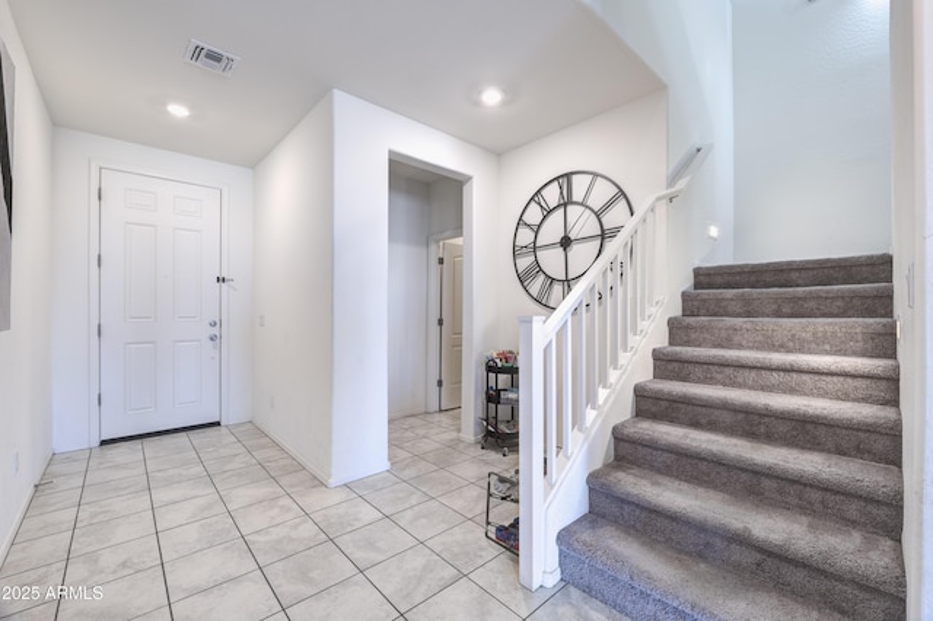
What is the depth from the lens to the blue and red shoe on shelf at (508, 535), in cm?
193.8
